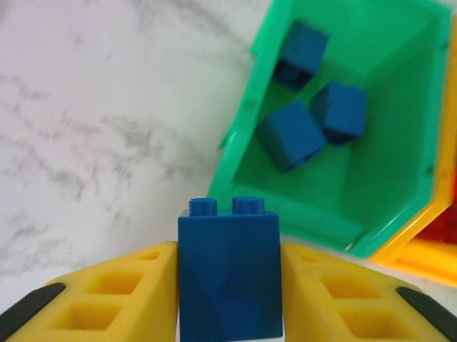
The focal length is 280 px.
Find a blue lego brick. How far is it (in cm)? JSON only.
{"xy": [289, 133], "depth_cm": 19.6}
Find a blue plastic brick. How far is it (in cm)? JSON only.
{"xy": [230, 302], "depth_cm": 8.9}
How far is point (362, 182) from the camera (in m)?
0.208
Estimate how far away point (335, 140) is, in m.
0.231
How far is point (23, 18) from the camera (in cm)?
21.0
